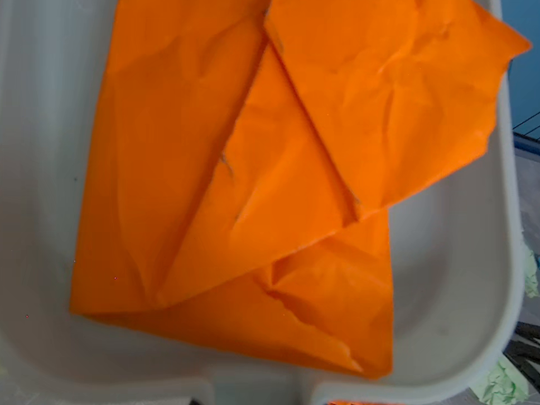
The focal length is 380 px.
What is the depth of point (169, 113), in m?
0.08
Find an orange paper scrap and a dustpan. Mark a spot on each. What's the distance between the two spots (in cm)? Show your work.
Orange paper scrap: pixel (305, 64), depth ≈ 7.7 cm
Dustpan: pixel (473, 302), depth ≈ 9.1 cm
Offset across the image ≈ 6.5 cm
Depth offset = 9.1 − 7.7 = 1.4 cm
Total distance = √(offset across the image² + depth offset²) = √(6.5² + 1.4²) = 6.6 cm
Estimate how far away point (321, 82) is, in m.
0.08
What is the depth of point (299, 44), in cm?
7.8
